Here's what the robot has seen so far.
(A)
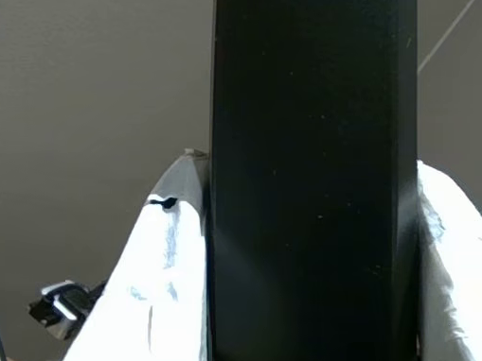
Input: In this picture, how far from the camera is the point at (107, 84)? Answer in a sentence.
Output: The point at (107, 84) appears at a camera distance of 75.0 centimetres.
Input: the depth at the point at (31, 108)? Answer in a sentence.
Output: In camera coordinates, the point at (31, 108) has a depth of 70.5 centimetres.
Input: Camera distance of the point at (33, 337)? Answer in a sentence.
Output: From the look of it, the point at (33, 337) is 91.8 centimetres from the camera.
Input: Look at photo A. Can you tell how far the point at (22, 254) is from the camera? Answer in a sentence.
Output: Relative to the camera, the point at (22, 254) sits at a depth of 81.7 centimetres.
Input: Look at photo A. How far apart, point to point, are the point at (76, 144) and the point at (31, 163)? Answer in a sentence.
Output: The estimated distance from the point at (31, 163) to the point at (76, 144) is 6.0 centimetres.
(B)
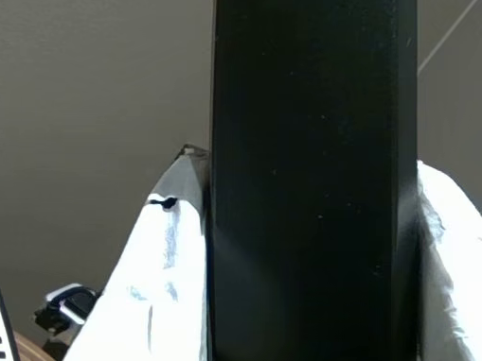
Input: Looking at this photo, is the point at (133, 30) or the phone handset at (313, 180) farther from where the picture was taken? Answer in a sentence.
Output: Of the point at (133, 30) and the phone handset at (313, 180), the more remote from the camera is the point at (133, 30).
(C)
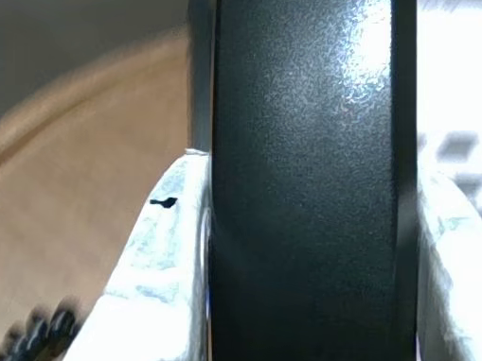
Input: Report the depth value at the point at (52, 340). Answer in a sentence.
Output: The estimated depth of the point at (52, 340) from the camera is 24.7 centimetres.
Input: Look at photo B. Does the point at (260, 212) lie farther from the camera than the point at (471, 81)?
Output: no
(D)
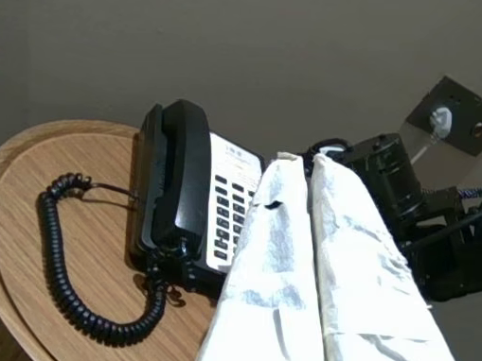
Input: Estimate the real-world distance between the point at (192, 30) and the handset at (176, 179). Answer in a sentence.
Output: The segment joining the point at (192, 30) and the handset at (176, 179) has a length of 26.5 centimetres.
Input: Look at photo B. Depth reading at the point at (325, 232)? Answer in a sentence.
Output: The range from the camera to the point at (325, 232) is 8.5 centimetres.
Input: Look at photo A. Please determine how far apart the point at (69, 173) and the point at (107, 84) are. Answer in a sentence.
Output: The estimated distance from the point at (107, 84) to the point at (69, 173) is 12.9 centimetres.
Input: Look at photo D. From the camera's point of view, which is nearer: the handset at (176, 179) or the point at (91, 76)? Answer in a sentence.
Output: Checking the handset at (176, 179) against the point at (91, 76), the one with less depth is the handset at (176, 179).
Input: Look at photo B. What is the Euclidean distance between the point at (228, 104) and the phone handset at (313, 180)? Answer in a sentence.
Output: The direct distance between the point at (228, 104) and the phone handset at (313, 180) works out to 1.7 centimetres.
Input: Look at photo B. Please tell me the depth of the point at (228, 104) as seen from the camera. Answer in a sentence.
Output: From the look of it, the point at (228, 104) is 9.0 centimetres from the camera.
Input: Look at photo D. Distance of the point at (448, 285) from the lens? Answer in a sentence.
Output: The picture puts the point at (448, 285) at a depth of 43.2 centimetres.
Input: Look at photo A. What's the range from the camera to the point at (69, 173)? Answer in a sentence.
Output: The distance between the lens and the point at (69, 173) is 79.2 centimetres.
